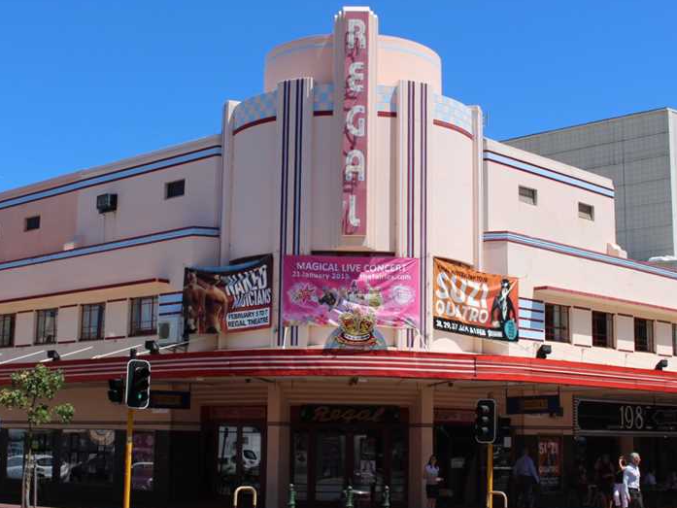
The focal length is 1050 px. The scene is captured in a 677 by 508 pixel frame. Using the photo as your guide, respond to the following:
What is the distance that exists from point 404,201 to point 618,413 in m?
11.7

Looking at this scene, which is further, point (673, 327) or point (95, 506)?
point (673, 327)

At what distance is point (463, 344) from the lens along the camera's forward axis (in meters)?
30.3

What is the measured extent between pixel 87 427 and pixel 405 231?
43.0 feet

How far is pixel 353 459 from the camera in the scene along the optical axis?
101 ft

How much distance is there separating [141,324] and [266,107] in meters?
8.11

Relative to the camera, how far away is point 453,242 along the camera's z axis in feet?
101

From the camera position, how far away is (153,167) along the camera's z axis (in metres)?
35.8

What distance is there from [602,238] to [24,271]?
20739 mm

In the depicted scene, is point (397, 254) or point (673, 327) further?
point (673, 327)

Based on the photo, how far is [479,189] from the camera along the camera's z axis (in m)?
32.2

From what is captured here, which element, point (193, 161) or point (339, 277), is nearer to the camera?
point (339, 277)

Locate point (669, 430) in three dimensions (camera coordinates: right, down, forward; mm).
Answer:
(11814, 6305, 37251)

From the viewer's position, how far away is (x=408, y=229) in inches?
1173

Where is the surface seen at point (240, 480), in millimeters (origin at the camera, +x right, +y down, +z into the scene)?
(-2962, 6836, 31727)

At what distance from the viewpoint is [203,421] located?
32.8 meters

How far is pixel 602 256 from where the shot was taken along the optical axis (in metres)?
34.5

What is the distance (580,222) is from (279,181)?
12386 millimetres

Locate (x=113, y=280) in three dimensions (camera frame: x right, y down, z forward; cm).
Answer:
(-724, 84, 3386)

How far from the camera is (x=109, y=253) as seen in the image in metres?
34.3

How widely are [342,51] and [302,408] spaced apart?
1040cm
